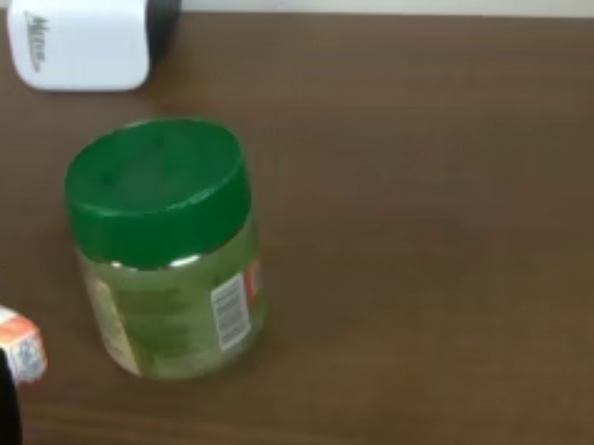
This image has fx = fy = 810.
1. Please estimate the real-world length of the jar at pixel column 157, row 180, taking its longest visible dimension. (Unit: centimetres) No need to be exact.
10 cm
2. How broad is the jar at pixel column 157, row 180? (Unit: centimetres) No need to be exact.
6 cm
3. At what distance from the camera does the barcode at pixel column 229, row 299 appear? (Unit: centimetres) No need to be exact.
30 cm
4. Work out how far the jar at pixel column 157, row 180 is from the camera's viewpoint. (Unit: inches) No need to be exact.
11 in
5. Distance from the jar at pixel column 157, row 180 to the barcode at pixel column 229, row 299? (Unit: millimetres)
54 mm
